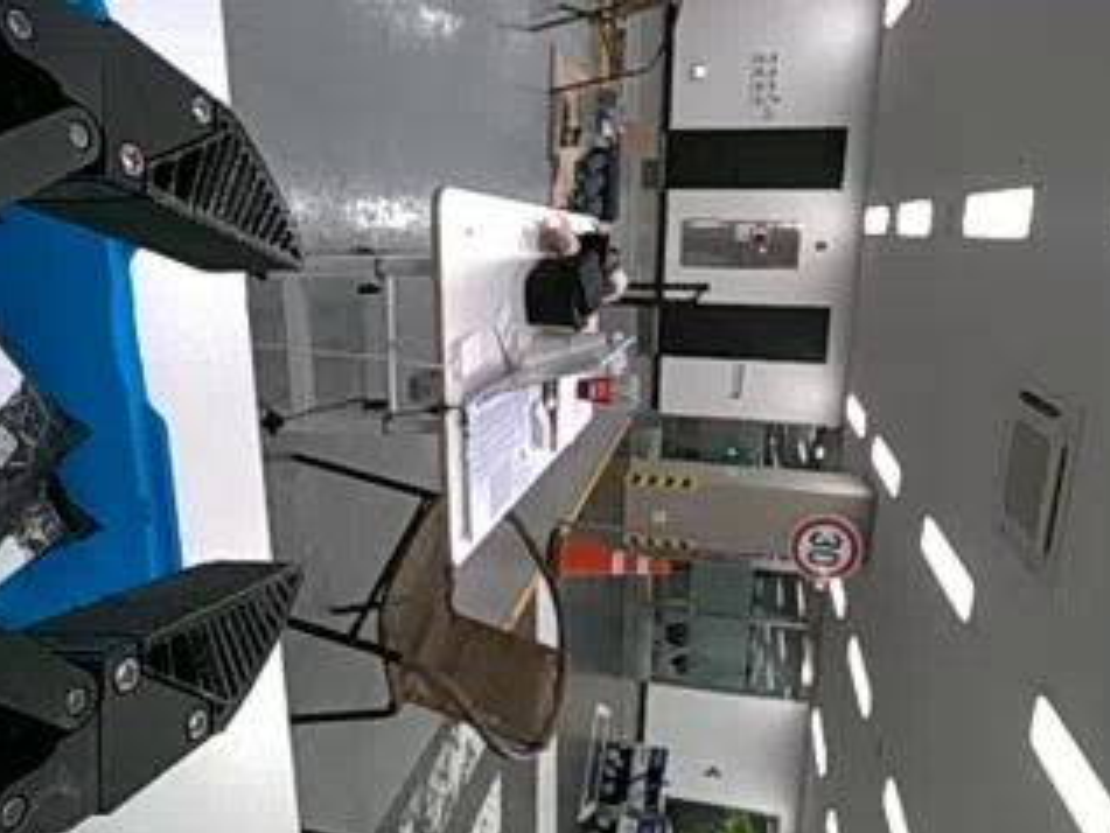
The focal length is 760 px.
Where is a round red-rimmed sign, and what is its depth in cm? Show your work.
Pixel: (828, 544)
Opposite edges: (793, 547), (863, 547)
Apparent size = 863 - 793 = 70 px
Actual size ≈ 45.1 cm
Distance from the camera = focal length · actual size / apparent size = 760 · 45.1 / 70 = 489.7 cm
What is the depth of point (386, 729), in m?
2.753
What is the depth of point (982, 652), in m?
4.611
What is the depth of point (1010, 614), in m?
4.260
